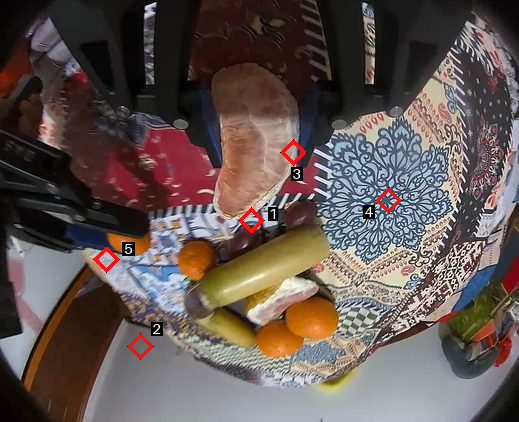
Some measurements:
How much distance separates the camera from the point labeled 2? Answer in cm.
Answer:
141.3 centimetres
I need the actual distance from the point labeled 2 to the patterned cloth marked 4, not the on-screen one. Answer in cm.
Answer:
228.1 centimetres
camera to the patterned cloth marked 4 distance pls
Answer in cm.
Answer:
13.8 centimetres
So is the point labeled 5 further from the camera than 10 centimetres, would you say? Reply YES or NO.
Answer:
YES
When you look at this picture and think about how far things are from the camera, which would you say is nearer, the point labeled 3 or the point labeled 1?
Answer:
the point labeled 3
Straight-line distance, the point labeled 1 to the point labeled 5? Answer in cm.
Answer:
26.8 centimetres
